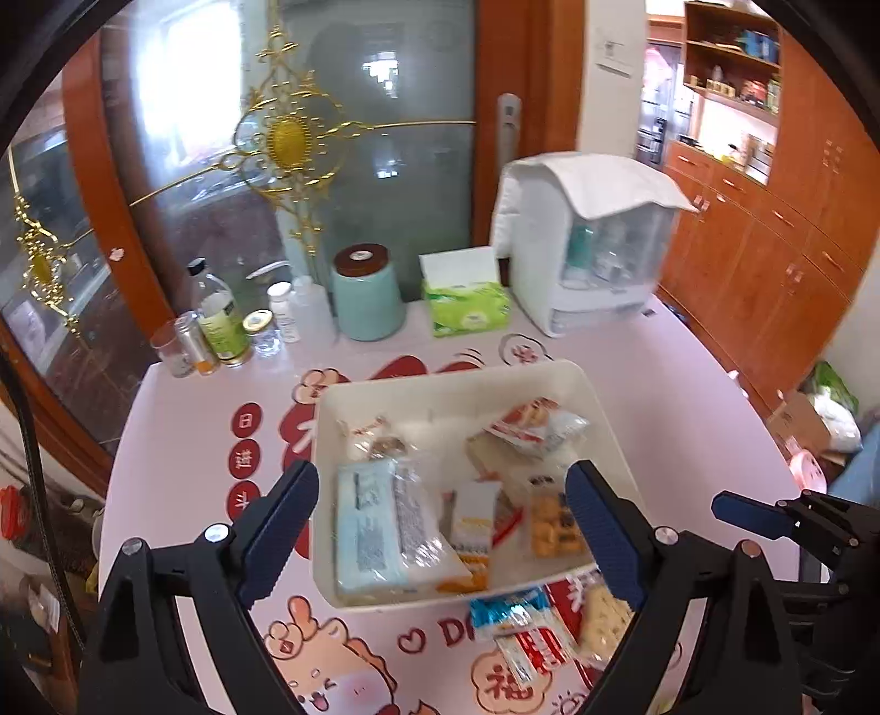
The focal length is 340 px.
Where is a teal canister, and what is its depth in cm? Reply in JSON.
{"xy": [371, 311], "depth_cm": 51.2}
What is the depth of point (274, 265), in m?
0.518
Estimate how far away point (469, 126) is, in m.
0.446
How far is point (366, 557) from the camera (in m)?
0.280
